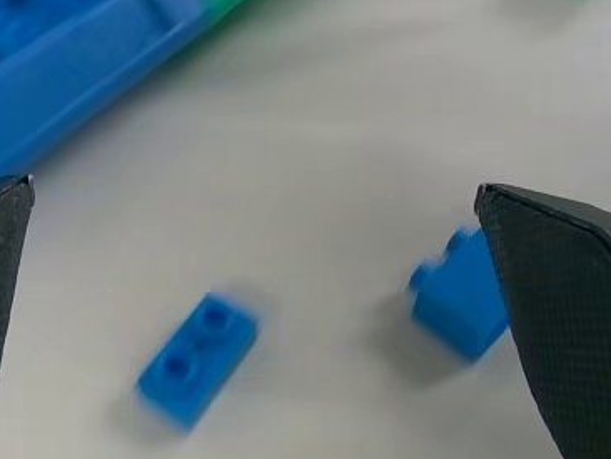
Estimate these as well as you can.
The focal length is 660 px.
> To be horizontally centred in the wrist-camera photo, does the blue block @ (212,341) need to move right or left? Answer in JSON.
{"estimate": "right"}
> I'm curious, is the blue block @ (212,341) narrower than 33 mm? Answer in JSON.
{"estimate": true}
